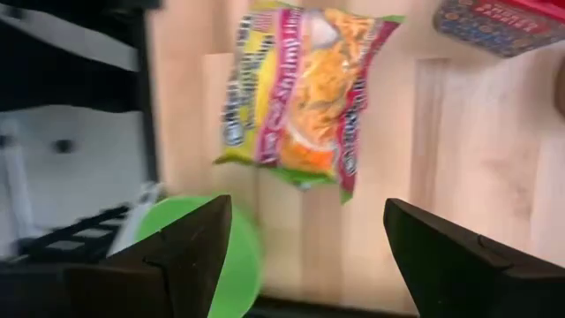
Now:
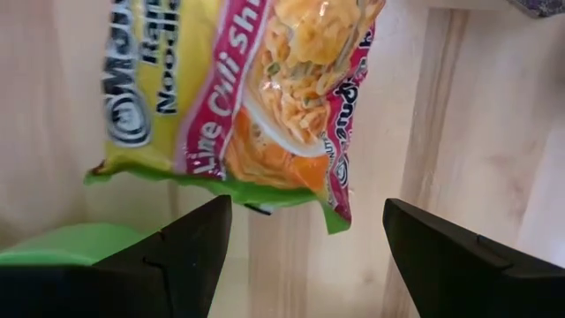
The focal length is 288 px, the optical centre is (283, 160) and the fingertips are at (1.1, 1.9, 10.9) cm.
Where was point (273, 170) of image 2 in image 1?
[301, 159]
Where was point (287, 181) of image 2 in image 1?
[310, 166]
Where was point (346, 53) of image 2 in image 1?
[342, 94]
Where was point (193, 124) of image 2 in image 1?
[263, 135]
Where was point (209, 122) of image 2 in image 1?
[269, 132]
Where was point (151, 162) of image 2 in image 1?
[243, 156]
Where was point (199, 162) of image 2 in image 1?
[266, 156]
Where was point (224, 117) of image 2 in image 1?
[277, 130]
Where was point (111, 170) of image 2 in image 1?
[224, 160]
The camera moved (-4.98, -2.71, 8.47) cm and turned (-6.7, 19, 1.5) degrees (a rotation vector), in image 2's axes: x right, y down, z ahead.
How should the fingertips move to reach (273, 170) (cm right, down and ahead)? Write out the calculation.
Match in image 1: (301, 159)
Lens distortion: small
Without the rotation = (301, 159) rotated by (6.7, -19, -1.5) degrees = (203, 125)
Shift in x = 203 - 273 = -70 px
Pixels from centre = 203 - 283 = -80 px
Depth = (focal length * move right - pixels from centre * move ahead) / shift = (288 * (-4.98) - (-80) * 8.47) / (-70) = (-1434.24 - (-677.6)) / (-70) = -756.64 / (-70) = 10.8 cm
Right of the camera = (x - centre x) * depth / focal length = (273 - 283) * 10.8 / 288 = -0.4 cm
Down from the camera = (y - centre y) * depth / focal length = (170 - 160) * 10.8 / 288 = 0.4 cm
From the fingertips = (right, down, depth) - fingertips = (-0.4, 0.4, 10.8) - (1.1, 1.9, 10.9) = (-1.5, -1.5, -0.1) cm
Is that point where the fingertips would close? maybe
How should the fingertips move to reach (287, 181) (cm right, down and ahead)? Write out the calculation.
Match in image 1: (310, 166)
Lens distortion: small
Without the rotation = (310, 166) rotated by (6.7, -19, -1.5) degrees = (213, 132)
Shift in x = 213 - 287 = -74 px
Pixels from centre = 213 - 283 = -70 px
Depth = (focal length * move right - pixels from centre * move ahead) / shift = (288 * (-4.98) - (-70) * 8.47) / (-74) = (-1434.24 - (-592.9)) / (-74) = -841.34 / (-74) = 11.4 cm
Right of the camera = (x - centre x) * depth / focal length = (287 - 283) * 11.4 / 288 = 0.2 cm
Down from the camera = (y - centre y) * depth / focal length = (181 - 160) * 11.4 / 288 = 0.8 cm
From the fingertips = (right, down, depth) - fingertips = (0.2, 0.8, 11.4) - (1.1, 1.9, 10.9) = (-0.9, -1.1, 0.5) cm
Is that point where the fingertips would close? maybe
